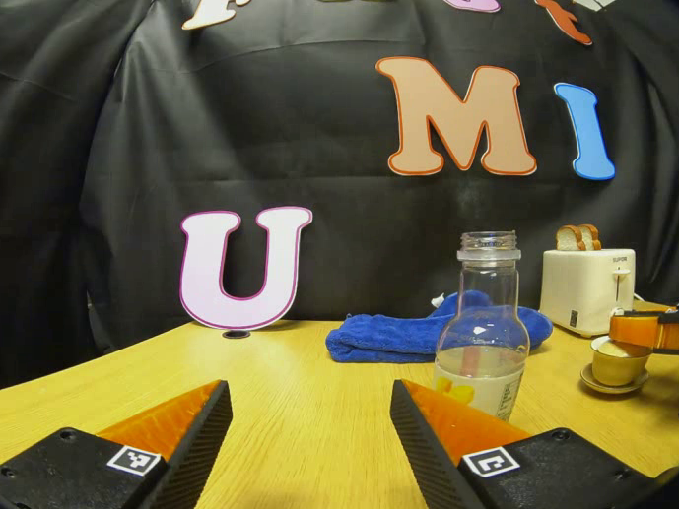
What is the depth value of the surface at column 111, row 293?
=> approximately 24.2 inches
What is the depth value of the surface at column 324, row 415?
=> approximately 10.8 inches
What is the depth value of the surface at column 444, row 42?
=> approximately 22.5 inches
What is the depth value of the surface at column 445, row 144?
=> approximately 23.2 inches
What is the depth value of the surface at column 54, row 341?
=> approximately 19.1 inches
